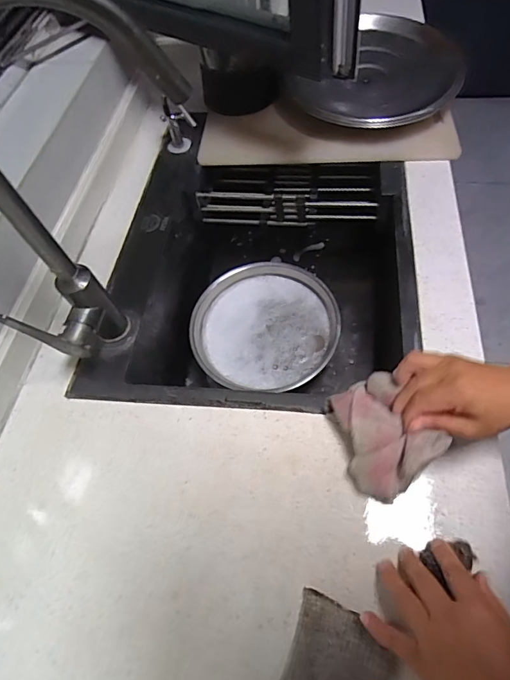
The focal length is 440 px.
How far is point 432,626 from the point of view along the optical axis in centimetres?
36.9

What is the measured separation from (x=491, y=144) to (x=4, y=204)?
6.284ft

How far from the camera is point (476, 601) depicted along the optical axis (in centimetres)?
36.6

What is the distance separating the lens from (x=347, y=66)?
1.910ft

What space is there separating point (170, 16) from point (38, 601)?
75.7 centimetres

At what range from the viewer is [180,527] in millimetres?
502

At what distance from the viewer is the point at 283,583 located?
0.463 m

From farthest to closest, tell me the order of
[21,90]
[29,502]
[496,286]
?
1. [496,286]
2. [21,90]
3. [29,502]

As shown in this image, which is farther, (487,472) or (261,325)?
(261,325)

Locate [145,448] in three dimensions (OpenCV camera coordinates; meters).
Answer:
(-0.126, 0.122, 0.548)

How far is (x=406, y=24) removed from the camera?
791mm

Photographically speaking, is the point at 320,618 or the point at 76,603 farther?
the point at 76,603

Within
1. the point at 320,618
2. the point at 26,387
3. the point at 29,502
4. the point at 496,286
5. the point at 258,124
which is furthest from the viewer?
the point at 496,286

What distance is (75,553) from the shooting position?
50.5 cm

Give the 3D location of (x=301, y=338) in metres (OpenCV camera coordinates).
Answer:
(0.085, -0.008, 0.772)

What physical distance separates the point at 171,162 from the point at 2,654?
0.720 metres

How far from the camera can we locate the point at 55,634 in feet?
1.549

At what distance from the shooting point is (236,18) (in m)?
0.578

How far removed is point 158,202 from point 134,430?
16.08 inches

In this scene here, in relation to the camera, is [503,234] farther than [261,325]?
Yes

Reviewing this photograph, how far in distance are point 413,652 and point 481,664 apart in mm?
52

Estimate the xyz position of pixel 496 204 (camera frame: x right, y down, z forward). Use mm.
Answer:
(942, -534, 1584)

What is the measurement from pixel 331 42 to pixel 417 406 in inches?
18.92
